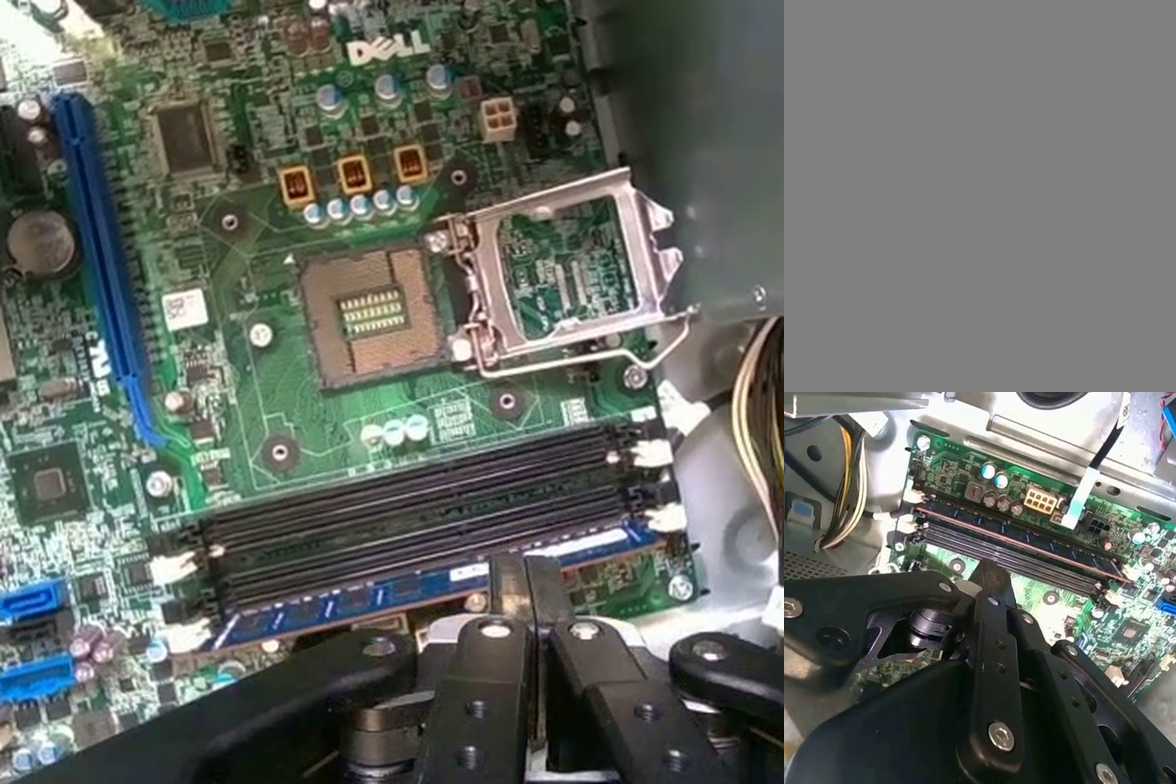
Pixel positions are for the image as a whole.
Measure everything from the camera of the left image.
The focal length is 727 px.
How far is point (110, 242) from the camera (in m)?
0.220
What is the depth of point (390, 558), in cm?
23.0
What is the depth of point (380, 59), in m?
0.236
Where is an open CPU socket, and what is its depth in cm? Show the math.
Location: (372, 310)
Edge pixels: (357, 251), (385, 377)
Size in the image = √((385 − 357)² + (377 − 251)²) = 129 px
True size ≈ 4.1 cm
Depth = focal length × true size ÷ size in the image = 727 × 4.1 ÷ 129 = 23.1 cm
